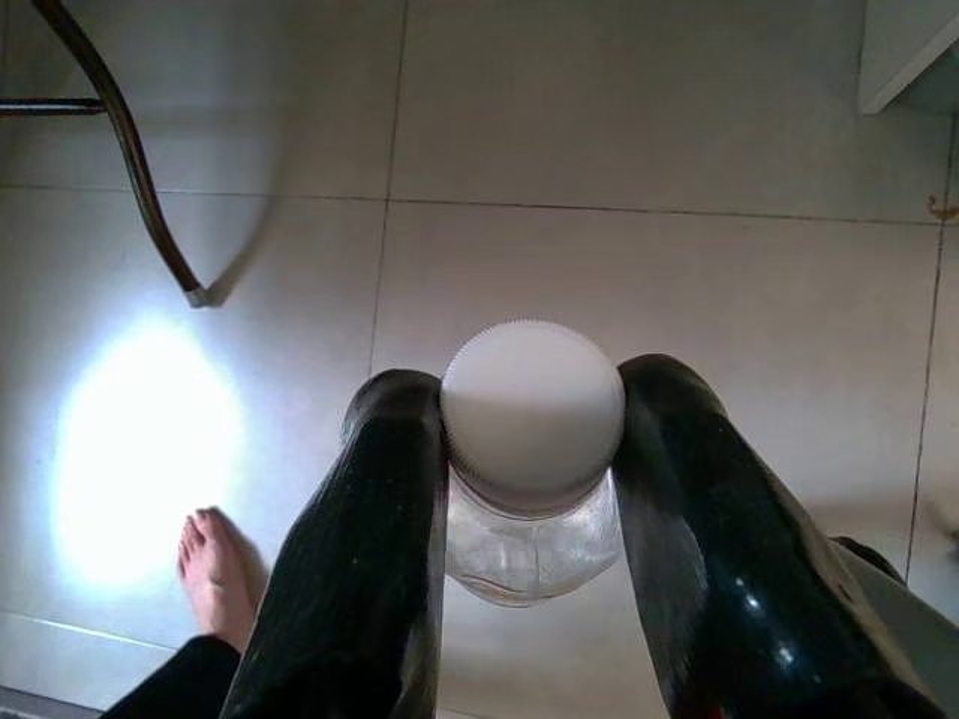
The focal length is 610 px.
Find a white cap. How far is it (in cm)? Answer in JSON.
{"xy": [531, 397], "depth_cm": 8.5}
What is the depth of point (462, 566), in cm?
11.5
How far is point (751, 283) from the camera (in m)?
0.670
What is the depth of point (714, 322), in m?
0.674
